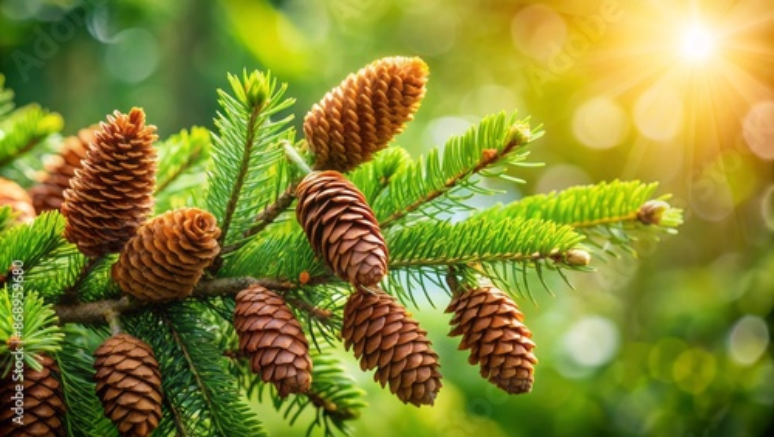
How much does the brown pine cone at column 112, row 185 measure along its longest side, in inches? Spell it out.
Three inches.
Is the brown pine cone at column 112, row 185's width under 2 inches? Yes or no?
Yes.
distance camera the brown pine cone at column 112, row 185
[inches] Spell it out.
Twenty-three inches.
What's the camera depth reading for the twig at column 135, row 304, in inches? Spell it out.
Twenty-four inches.
